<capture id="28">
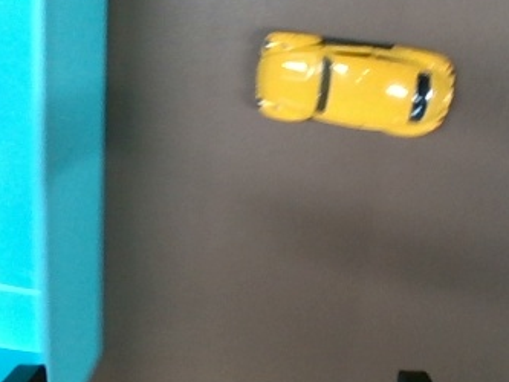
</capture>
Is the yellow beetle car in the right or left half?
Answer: Right.
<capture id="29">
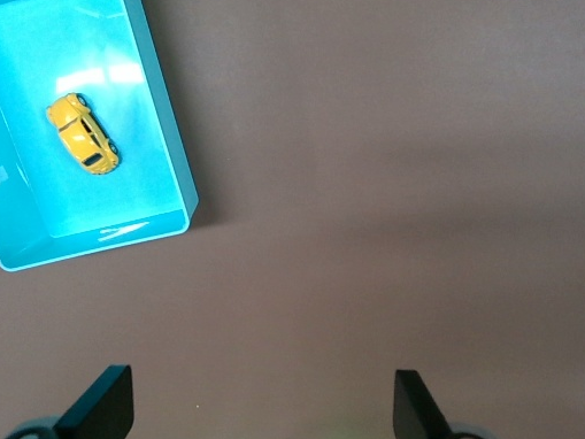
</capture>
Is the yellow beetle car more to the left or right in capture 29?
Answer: Left.
